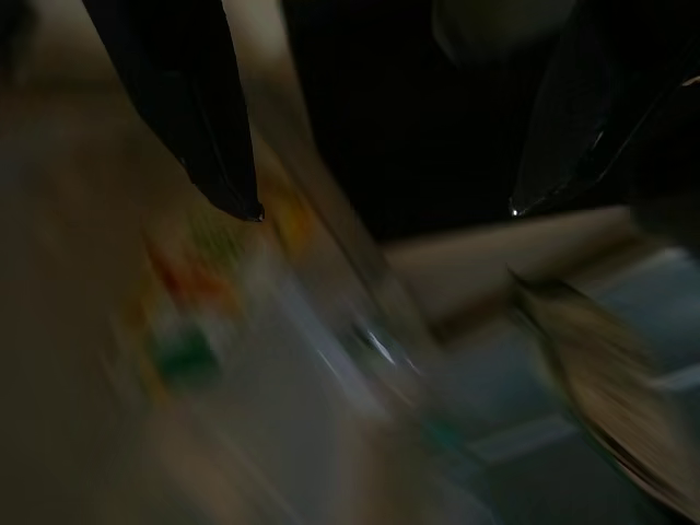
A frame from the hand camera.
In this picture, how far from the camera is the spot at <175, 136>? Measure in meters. 0.076
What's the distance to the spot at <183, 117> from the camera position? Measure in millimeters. 72
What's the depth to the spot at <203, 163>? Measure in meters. 0.082
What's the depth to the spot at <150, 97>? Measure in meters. 0.069
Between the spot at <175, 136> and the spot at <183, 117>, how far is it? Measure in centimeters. 0.5
